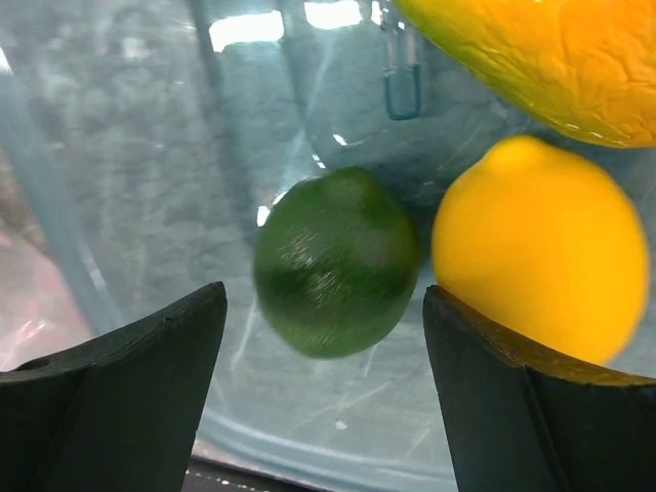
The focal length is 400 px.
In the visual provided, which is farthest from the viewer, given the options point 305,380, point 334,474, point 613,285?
point 334,474

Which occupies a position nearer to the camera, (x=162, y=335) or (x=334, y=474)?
(x=162, y=335)

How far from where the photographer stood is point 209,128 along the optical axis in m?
0.198

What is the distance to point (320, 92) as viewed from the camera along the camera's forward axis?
176mm

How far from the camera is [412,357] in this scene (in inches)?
8.80

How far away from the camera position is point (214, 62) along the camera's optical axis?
18.3 cm

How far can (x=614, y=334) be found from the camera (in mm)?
124

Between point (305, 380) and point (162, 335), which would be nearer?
point (162, 335)

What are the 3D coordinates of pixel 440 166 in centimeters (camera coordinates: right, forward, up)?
(4.5, 17.4, 3.4)

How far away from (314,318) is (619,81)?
0.114 metres

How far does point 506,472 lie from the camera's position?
3.04 inches

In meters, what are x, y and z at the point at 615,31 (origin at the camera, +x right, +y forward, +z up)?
(0.060, 0.086, 0.046)

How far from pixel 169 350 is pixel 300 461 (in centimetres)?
23.6

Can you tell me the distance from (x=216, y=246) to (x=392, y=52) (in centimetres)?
13.8

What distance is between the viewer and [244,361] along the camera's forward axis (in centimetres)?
26.5

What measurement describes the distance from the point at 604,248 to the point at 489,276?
3.4cm

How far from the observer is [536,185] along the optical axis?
0.125 m

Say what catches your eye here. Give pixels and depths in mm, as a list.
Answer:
- green lime (337, 261): 145 mm
- yellow lemon (538, 247): 122 mm
- orange-yellow mango (533, 52): 96 mm
